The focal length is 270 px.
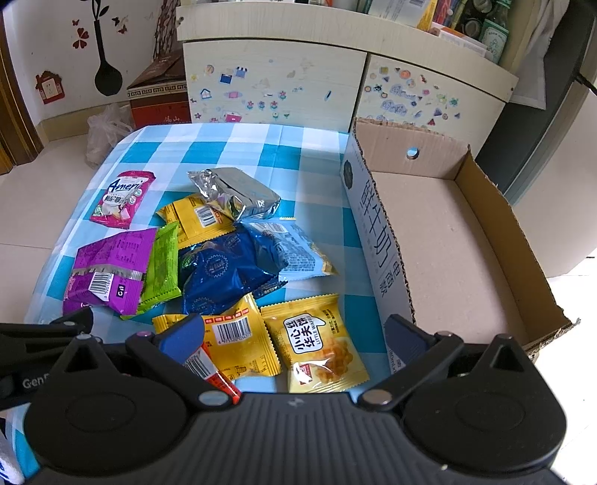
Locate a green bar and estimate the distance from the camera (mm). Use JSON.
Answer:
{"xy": [162, 266], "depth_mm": 220}

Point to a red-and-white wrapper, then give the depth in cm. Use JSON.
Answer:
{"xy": [209, 371], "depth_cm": 16.0}

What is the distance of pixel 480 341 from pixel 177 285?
296mm

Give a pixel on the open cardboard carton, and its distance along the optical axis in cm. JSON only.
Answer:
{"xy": [376, 243], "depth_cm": 24.5}

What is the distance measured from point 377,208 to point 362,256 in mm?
62

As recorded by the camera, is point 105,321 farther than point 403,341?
Yes

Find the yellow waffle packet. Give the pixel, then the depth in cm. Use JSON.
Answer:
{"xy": [320, 342], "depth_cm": 21.6}

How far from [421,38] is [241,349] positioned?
1.427ft

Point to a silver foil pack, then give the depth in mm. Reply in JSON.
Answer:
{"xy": [234, 192], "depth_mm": 262}

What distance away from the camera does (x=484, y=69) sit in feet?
0.947

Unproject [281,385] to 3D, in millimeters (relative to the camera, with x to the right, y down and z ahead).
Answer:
(-11, 107, 204)

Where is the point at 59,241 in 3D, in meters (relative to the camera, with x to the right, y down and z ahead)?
(-0.302, -0.011, 0.263)

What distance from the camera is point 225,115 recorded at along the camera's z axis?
1.315 ft

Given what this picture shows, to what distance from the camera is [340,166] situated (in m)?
0.366

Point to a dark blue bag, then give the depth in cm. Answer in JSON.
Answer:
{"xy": [220, 270], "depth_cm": 20.9}

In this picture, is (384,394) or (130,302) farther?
(130,302)

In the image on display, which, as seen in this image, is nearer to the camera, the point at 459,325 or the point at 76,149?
the point at 459,325

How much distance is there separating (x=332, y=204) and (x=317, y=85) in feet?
0.627

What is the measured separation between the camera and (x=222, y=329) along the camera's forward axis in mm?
187

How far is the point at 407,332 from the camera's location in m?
0.102

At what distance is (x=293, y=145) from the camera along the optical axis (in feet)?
1.258

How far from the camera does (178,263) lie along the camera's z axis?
0.235m

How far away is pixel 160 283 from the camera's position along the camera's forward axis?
0.211 m
